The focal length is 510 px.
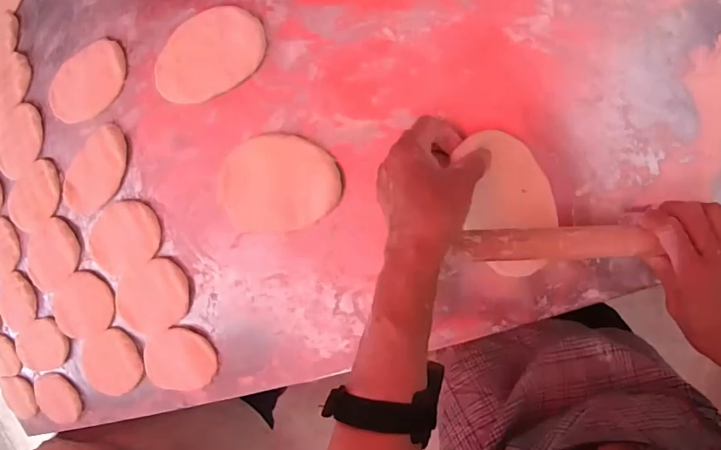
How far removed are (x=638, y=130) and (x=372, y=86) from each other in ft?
0.79

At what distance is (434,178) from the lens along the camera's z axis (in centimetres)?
35.3

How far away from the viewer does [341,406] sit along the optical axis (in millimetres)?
318

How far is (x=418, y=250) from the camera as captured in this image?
1.102 feet

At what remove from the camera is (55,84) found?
548 millimetres

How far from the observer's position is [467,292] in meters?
0.47

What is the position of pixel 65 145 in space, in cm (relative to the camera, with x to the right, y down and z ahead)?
(-39.2, -10.8, 58.5)

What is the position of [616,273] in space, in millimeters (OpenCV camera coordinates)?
(228, 41, 415)

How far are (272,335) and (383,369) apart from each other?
23.3cm

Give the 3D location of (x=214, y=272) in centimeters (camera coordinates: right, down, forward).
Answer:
(-16.0, 4.9, 53.6)

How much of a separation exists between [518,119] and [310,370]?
33.5 centimetres

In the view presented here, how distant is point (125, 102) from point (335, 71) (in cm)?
25.2

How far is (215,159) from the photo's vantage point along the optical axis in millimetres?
502

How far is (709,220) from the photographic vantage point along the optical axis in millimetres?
322

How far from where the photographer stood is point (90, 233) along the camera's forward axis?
59.5 centimetres

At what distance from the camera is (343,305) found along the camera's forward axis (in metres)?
0.51
